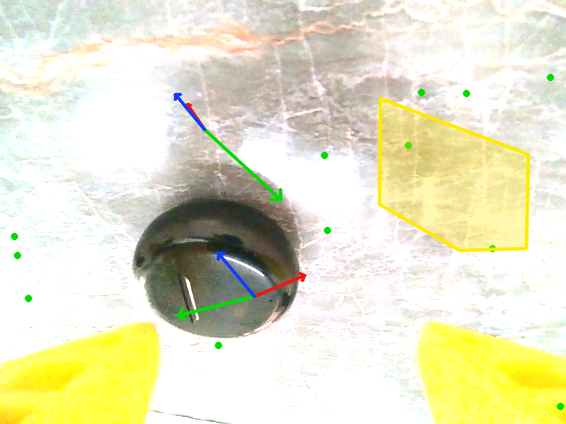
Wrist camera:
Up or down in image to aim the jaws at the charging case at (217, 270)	up
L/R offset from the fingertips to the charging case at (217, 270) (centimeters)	1.9 left
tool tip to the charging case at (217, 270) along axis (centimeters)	0.8
